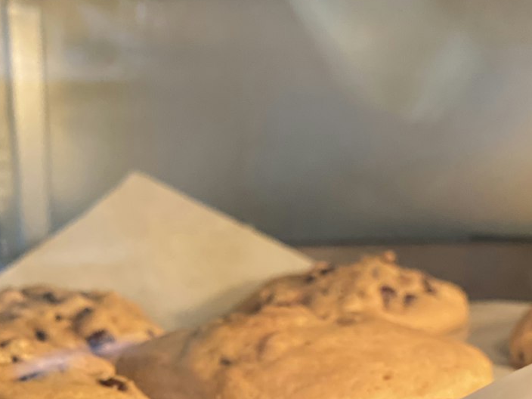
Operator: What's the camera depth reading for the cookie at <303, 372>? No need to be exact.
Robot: 15 in.
